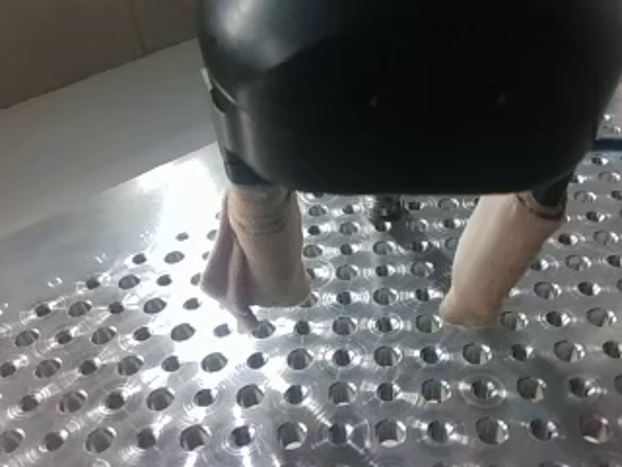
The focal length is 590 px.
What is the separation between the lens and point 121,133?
1.961 metres

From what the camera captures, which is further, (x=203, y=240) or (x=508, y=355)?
(x=203, y=240)

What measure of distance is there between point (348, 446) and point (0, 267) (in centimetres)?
17.1

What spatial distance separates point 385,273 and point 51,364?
4.75 inches

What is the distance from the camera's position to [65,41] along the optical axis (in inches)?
90.70

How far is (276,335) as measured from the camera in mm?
202

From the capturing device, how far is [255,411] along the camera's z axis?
178mm

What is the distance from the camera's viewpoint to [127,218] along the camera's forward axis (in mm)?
273

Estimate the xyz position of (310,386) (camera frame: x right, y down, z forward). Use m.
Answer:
(0.000, 0.048, 0.183)

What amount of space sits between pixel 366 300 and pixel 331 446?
60 millimetres

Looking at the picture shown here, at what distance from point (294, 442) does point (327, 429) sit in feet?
0.033

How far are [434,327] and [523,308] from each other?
1.25 inches

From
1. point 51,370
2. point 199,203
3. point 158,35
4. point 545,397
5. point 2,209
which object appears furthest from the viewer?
point 158,35

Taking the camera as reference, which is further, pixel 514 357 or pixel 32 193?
pixel 32 193

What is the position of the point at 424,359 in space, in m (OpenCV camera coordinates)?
(0.037, 0.040, 0.187)

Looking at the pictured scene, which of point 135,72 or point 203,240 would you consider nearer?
point 203,240

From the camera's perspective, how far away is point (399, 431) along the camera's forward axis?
16.6 cm

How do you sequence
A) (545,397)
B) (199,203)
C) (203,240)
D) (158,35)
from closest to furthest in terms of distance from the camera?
(545,397) → (203,240) → (199,203) → (158,35)

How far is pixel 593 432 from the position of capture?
15.7cm

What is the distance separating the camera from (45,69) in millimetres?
2290

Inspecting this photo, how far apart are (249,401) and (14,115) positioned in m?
2.268

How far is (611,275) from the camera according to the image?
0.205 metres

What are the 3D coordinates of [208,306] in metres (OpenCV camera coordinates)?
(-0.037, 0.027, 0.219)
